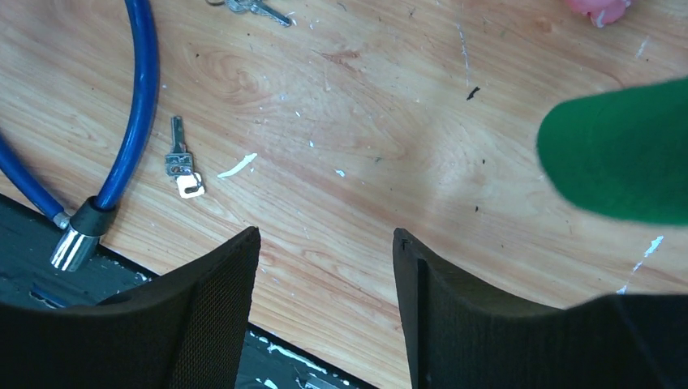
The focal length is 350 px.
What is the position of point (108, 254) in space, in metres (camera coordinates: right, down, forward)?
(-0.187, 0.050, 0.278)

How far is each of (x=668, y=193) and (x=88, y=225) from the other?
0.370 metres

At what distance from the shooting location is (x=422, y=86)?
0.677 ft

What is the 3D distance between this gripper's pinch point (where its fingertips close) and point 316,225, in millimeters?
90

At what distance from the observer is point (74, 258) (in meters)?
0.256

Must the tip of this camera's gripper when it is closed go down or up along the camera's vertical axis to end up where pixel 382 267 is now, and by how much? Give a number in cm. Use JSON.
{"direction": "down", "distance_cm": 3.1}

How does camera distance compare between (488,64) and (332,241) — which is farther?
(332,241)

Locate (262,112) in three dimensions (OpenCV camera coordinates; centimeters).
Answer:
(-5.1, -5.2, 22.7)

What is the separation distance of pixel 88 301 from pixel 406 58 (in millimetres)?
316

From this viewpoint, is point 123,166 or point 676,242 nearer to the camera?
point 676,242

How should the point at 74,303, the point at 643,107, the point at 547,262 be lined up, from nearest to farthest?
the point at 643,107, the point at 547,262, the point at 74,303

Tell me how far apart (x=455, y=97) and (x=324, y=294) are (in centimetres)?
15.8

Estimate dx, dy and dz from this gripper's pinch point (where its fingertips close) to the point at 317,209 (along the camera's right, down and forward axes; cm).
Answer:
(-1.0, -0.8, 8.7)

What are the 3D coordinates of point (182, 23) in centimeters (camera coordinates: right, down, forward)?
(-10.2, -10.9, 22.3)

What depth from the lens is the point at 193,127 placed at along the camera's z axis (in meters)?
0.238

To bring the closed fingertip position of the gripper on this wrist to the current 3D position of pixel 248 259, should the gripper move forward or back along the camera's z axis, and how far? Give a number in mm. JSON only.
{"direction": "back", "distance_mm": 19}

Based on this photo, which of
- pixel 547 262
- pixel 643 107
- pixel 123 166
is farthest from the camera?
pixel 123 166

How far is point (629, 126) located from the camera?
0.192 metres

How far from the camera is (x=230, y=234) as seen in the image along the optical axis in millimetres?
252

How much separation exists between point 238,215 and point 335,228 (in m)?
0.070

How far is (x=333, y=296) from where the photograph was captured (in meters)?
0.249

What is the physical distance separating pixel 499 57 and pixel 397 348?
0.202 metres

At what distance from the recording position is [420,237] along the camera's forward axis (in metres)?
0.228

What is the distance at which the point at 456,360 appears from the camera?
2.69 inches

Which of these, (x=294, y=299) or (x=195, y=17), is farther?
(x=294, y=299)

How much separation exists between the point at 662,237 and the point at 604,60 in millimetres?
109

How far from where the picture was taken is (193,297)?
81 mm
